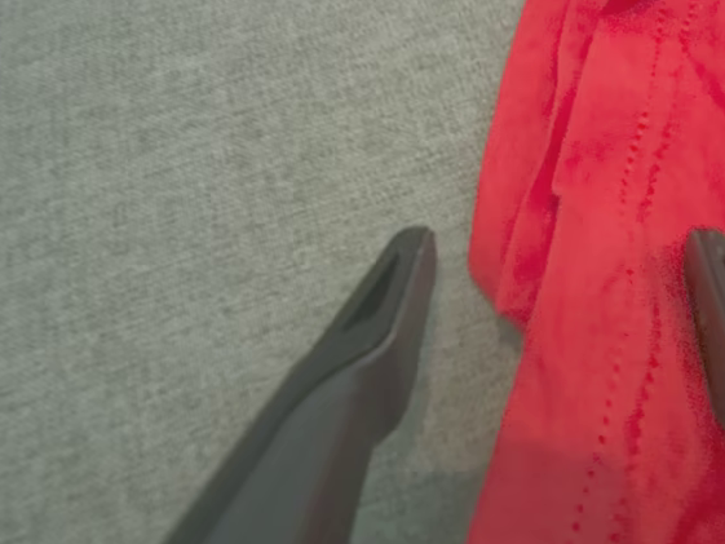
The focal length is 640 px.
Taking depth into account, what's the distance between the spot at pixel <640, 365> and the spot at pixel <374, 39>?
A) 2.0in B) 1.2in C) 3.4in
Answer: C
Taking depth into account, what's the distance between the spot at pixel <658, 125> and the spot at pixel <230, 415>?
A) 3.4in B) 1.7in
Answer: A
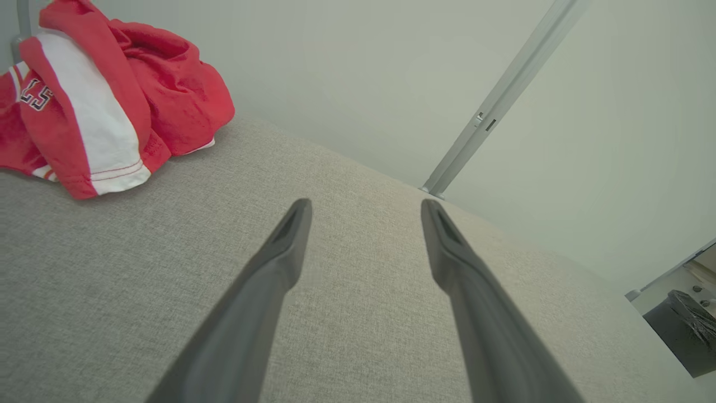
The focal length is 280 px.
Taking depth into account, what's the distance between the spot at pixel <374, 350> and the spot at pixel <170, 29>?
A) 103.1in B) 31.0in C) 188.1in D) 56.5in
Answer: B
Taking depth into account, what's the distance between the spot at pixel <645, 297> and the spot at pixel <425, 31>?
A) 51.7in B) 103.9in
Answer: A
